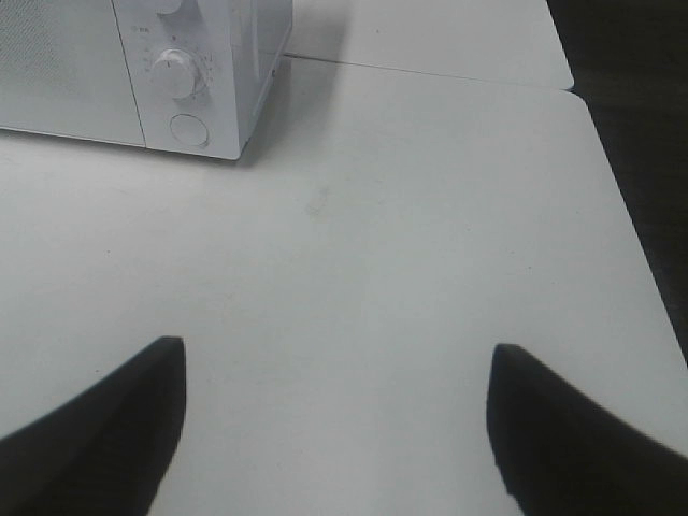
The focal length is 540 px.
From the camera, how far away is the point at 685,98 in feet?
7.06

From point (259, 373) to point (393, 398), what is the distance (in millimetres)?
98

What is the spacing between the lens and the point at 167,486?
1.093ft

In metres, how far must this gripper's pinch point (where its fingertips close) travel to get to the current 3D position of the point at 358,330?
0.30

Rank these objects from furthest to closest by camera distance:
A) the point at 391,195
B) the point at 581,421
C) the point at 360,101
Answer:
the point at 360,101 > the point at 391,195 > the point at 581,421

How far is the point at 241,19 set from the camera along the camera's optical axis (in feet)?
1.51

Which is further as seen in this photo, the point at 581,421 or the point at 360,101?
the point at 360,101

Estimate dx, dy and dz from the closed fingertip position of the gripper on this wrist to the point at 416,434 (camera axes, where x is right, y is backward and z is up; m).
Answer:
(0.049, -0.244, -0.101)

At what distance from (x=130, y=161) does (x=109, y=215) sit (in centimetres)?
7.6

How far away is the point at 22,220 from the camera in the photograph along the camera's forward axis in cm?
47.6

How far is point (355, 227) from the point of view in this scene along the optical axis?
49.3 centimetres

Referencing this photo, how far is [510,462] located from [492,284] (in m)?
0.36

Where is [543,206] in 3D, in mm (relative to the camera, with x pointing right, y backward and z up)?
(195, -528, 31)

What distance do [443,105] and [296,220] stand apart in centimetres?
25.7

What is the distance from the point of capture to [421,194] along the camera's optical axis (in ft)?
1.74

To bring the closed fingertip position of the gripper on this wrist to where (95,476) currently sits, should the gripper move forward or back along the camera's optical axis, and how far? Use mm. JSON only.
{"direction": "back", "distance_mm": 49}

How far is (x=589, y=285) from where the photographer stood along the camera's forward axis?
1.524ft

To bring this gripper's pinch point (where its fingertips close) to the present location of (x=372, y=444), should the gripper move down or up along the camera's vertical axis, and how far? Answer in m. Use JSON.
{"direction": "down", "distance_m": 0.105}

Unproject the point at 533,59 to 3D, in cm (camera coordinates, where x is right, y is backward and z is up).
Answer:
(25.2, -72.1, 23.8)

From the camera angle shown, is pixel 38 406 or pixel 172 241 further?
pixel 172 241

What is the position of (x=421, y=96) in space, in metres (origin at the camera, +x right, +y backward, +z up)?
(0.094, -0.648, 0.171)

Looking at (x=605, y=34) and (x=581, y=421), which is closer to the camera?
(x=581, y=421)

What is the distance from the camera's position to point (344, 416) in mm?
369

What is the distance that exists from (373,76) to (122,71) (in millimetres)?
311

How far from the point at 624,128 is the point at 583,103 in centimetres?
153.7

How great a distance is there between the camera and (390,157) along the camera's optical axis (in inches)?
22.31

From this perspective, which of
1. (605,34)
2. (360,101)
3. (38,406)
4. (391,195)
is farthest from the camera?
(605,34)
